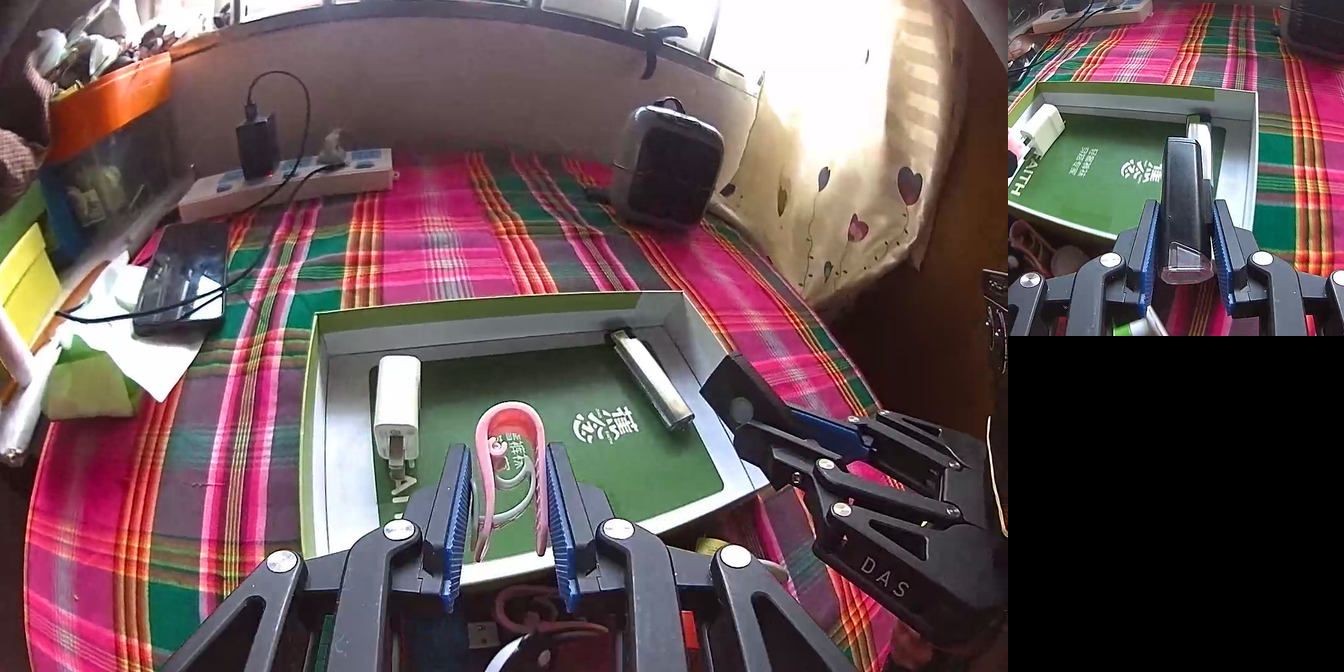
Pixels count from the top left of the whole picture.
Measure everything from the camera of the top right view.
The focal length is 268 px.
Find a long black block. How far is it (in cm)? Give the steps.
Location: (1184, 193)
Opposite edges: (1159, 211), (1211, 209)
Span in pixels = sqrt((1211 - 1159)^2 + (211 - 209)^2) = 52 px
True span ≈ 2.2 cm
Depth = focal length * true span / span in pixels = 268 * 2.2 / 52 = 11.3 cm
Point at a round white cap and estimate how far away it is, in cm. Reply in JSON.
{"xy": [1069, 259], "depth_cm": 15.3}
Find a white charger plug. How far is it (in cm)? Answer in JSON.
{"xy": [1044, 124], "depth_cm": 22.6}
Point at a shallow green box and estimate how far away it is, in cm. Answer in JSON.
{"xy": [1229, 100], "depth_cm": 23.5}
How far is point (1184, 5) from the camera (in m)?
0.487
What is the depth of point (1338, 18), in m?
0.275
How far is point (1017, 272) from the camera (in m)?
0.154
